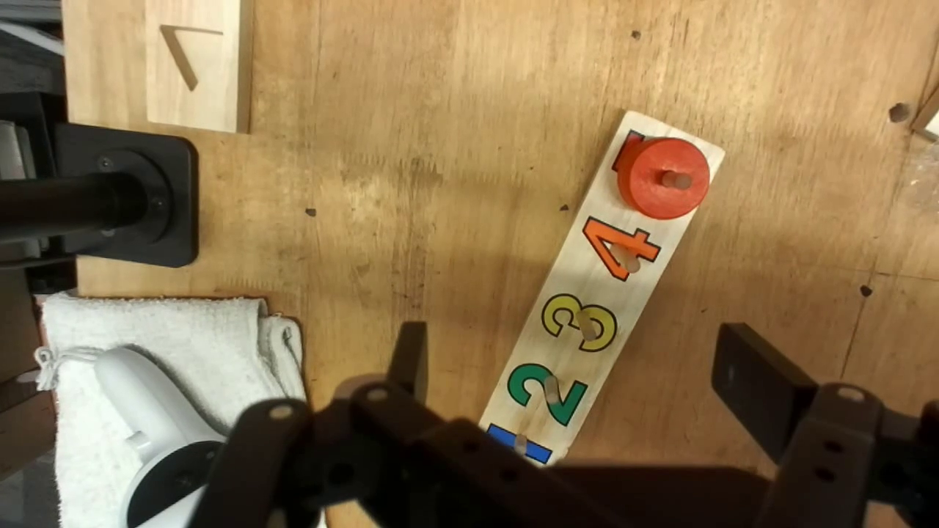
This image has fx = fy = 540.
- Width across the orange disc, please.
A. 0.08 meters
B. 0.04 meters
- B
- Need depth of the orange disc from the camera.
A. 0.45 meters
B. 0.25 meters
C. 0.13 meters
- B
